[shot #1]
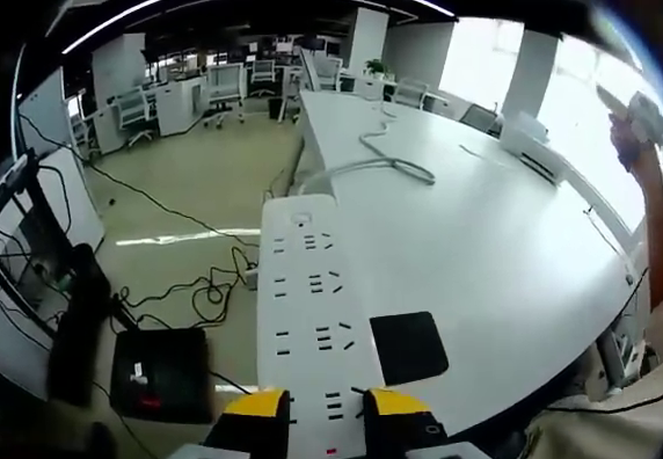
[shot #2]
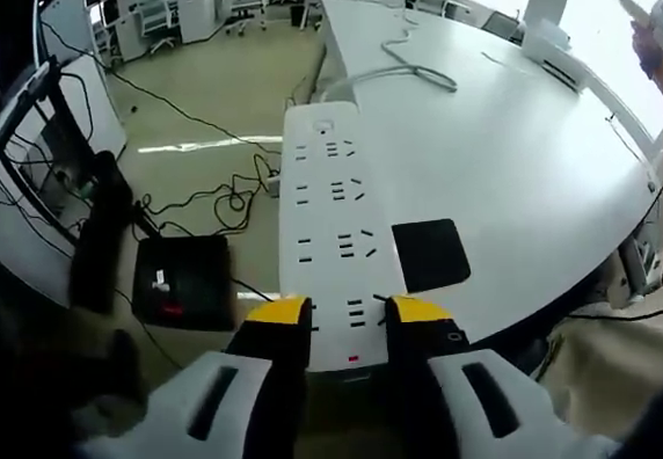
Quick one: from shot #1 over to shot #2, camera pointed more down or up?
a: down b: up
a: down
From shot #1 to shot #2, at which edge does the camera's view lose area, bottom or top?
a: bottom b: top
b: top
